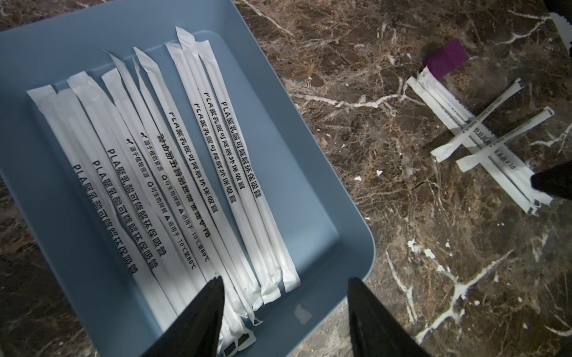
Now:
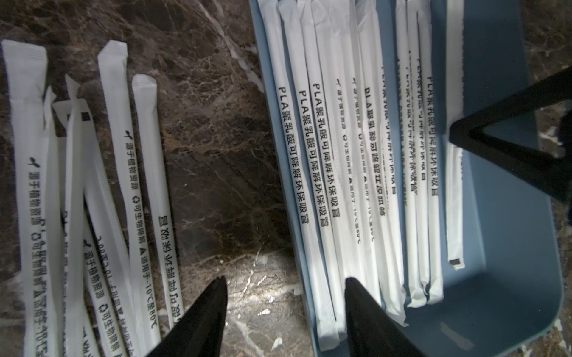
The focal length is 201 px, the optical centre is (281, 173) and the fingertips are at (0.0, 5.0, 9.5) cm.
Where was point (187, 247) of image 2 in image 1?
[19, 345]
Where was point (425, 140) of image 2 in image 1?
[235, 154]
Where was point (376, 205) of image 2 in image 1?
[200, 229]
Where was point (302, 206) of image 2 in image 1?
[126, 259]
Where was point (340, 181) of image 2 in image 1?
[158, 221]
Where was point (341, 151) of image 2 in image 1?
[150, 197]
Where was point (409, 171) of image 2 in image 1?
[224, 187]
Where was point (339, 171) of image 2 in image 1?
[153, 214]
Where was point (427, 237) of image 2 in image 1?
[265, 234]
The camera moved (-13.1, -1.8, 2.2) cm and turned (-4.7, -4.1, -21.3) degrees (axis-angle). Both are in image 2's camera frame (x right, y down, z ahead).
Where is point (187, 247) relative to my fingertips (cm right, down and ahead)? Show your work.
In image 1: (19, 345)
Lens distortion: small
With the camera's turn undone = (19, 345) rotated by (4.7, 4.1, 21.3) degrees = (29, 217)
Disparity in x = 29 − 187 = -158 px
Pixels from centre = 29 − 281 = -252 px
Depth = (focal length × move right − pixels from centre × move ahead) / disparity = (201 × (-13.1) − (-252) × 2.2) / (-158) = (-2633.1 − (-554.4)) / (-158) = -2078.7 / (-158) = 13.2 cm
Right of the camera ≈ -6.1 cm
Down from the camera ≈ 4.6 cm
Offset = (right, down, depth) − fingertips = (-6.1, 4.6, 13.2) − (0.0, 5.0, 9.5) = (-6.1, -0.4, 3.7) cm
Between the fingers? no
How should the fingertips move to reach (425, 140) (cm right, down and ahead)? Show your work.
In image 1: (235, 154)
Lens distortion: small
With the camera's turn undone = (235, 154) rotated by (4.7, 4.1, 21.3) degrees = (262, 125)
Disparity in x = 262 − 425 = -163 px
Pixels from centre = 262 − 281 = -19 px
Depth = (focal length × move right − pixels from centre × move ahead) / disparity = (201 × (-13.1) − (-19) × 2.2) / (-163) = (-2633.1 − (-41.8)) / (-163) = -2591.3 / (-163) = 15.9 cm
Right of the camera ≈ 11.5 cm
Down from the camera ≈ -2.4 cm
Offset = (right, down, depth) − fingertips = (11.5, -2.4, 15.9) − (0.0, 5.0, 9.5) = (11.5, -7.4, 6.4) cm
Between the fingers? no
